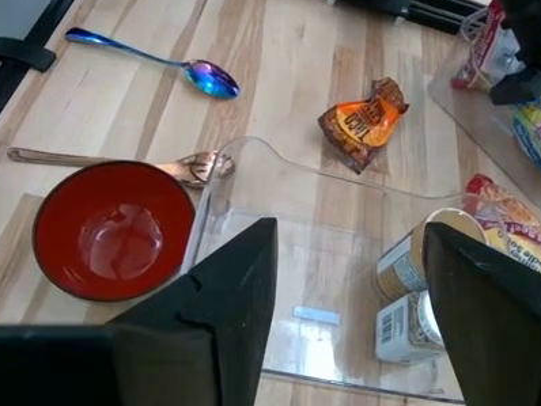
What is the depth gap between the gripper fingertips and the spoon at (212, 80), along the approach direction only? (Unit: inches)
Something like 15.7 inches.
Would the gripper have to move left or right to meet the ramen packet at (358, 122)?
I'd say right.
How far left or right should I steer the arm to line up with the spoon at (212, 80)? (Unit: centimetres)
My estimate is 12.2 centimetres to the left.
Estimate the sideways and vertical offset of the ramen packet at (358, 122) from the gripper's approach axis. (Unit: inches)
Move the gripper 1.7 inches to the right and 3.1 inches down.
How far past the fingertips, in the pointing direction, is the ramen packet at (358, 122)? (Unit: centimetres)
Approximately 40.0 centimetres.
